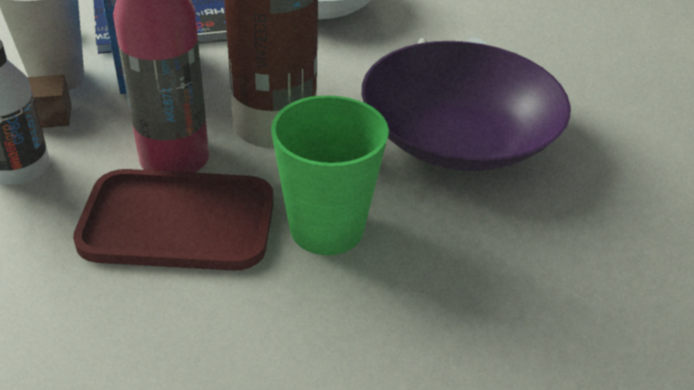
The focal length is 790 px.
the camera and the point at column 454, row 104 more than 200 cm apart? No
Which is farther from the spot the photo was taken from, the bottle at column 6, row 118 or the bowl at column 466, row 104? bowl
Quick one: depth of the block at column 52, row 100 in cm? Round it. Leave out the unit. 69
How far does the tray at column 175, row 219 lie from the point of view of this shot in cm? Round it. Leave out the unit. 62
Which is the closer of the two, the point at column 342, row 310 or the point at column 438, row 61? point at column 342, row 310
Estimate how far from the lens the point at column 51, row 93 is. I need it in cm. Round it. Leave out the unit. 69
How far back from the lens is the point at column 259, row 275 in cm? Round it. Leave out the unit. 59
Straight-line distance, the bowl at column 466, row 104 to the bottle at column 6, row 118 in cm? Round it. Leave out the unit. 40
